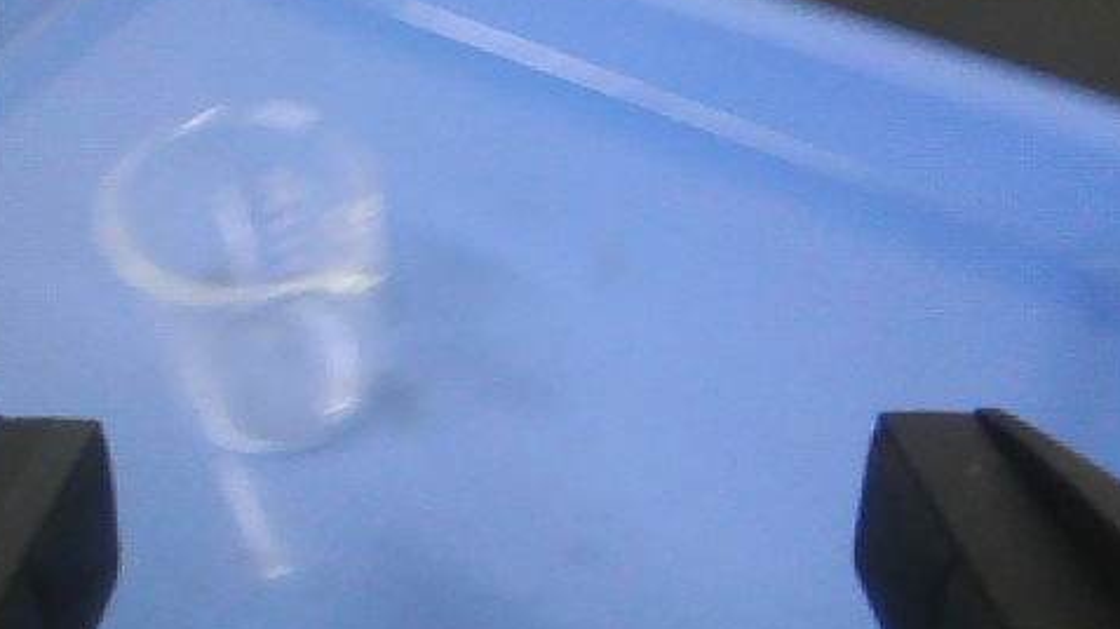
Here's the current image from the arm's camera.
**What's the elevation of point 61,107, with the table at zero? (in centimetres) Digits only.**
0.0

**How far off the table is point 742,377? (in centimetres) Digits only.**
0.0

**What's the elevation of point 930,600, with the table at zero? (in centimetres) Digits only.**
12.7

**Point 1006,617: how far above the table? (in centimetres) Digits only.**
13.7

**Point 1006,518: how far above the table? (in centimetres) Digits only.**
13.3

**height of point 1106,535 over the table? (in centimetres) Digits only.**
13.8

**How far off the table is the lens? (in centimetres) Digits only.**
21.5

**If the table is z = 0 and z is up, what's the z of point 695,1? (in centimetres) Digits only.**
3.3

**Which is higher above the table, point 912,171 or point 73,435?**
point 73,435

